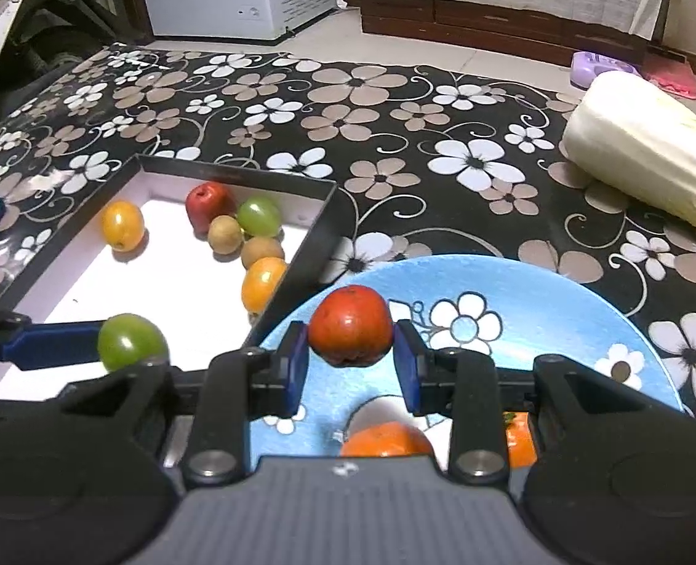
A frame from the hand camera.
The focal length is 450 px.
- Checking: how far is the plate at column 544, row 297 from the cloth at column 390, row 100 (mm)? A rough figure will do.
= 283
- Which is the closer of the two, the plate at column 544, row 297 or pixel column 224, row 5?
= plate at column 544, row 297
- So how far away from us is pixel column 519, row 96 in this picture (mm)? A rough figure will do.
= 413
